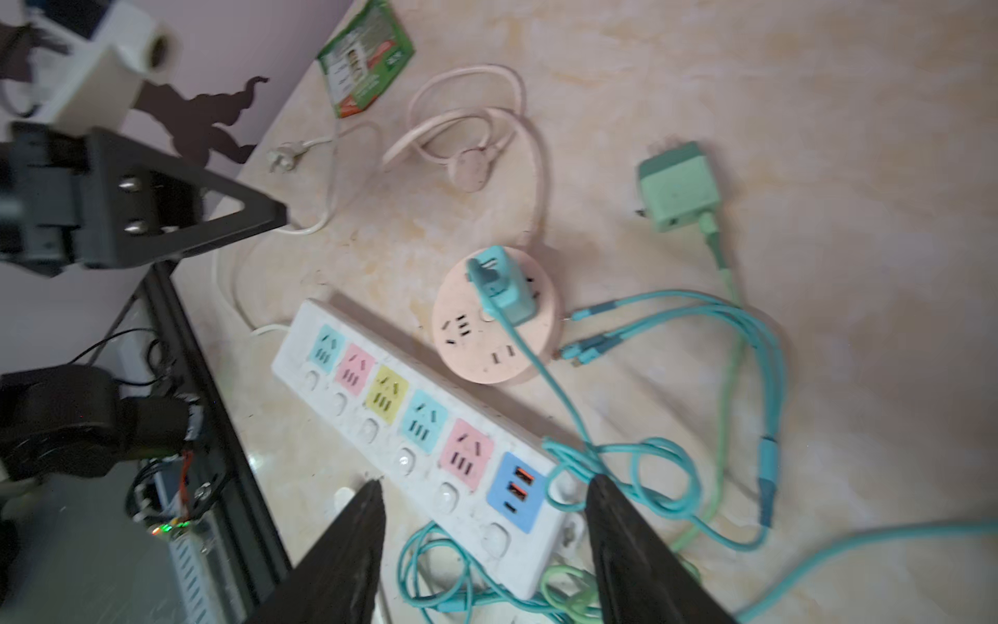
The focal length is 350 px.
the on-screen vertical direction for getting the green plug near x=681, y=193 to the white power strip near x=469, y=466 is down
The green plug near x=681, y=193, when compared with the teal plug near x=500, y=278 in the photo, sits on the right.
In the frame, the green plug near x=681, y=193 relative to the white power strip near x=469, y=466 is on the right.
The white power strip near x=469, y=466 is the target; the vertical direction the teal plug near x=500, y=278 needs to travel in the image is down.
